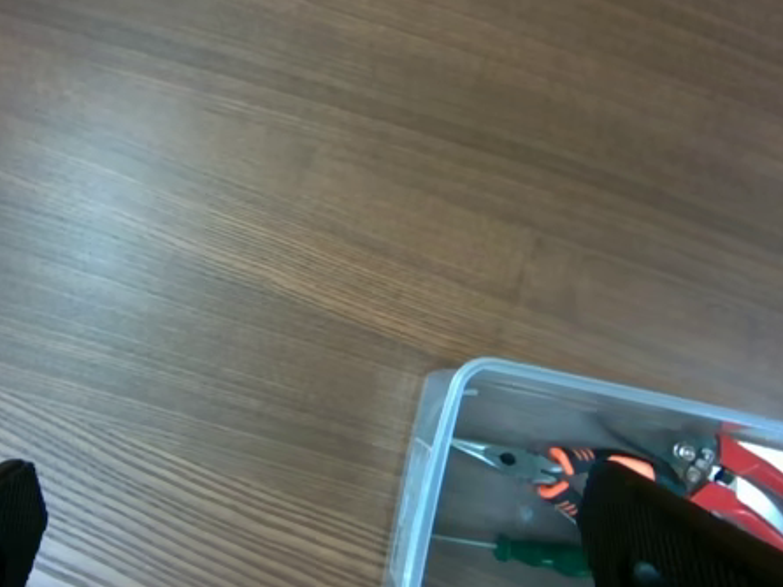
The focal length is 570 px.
Input: Say the move that gets the fingers lined up with the green screwdriver.
A. left: 152 millimetres; up: 246 millimetres
B. left: 152 millimetres; down: 246 millimetres
C. right: 152 millimetres; down: 246 millimetres
D. right: 152 millimetres; up: 246 millimetres
Output: C. right: 152 millimetres; down: 246 millimetres
Input: Distance the end effector must still advance to draw level with the green screwdriver?
A. 681 millimetres
B. 182 millimetres
C. 352 millimetres
Output: B. 182 millimetres
